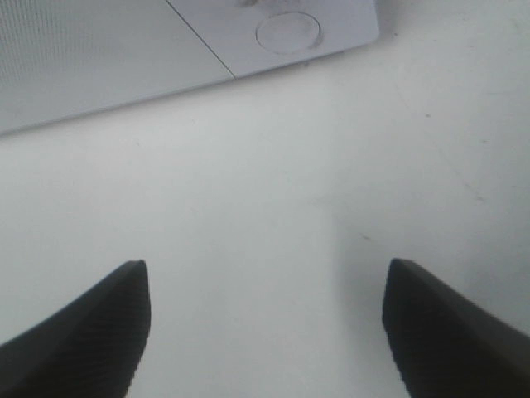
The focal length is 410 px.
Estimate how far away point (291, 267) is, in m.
0.24
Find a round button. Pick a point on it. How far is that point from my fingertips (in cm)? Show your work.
Where the fingertips would meet: pixel (265, 290), depth ≈ 12.0 cm
Round button: pixel (290, 32), depth ≈ 22.9 cm
Ahead = object depth - fingertip depth = 22.9 - 12.0 = 10.9 cm
Right of the fingertips ≈ 1.4 cm
Down from the fingertips ≈ -11.4 cm
Total distance = √(ahead² + right² + down²) = √(10.9² + 1.4² + (-11.4)²) = 15.8 cm
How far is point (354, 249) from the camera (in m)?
0.23
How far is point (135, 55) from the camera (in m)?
0.25
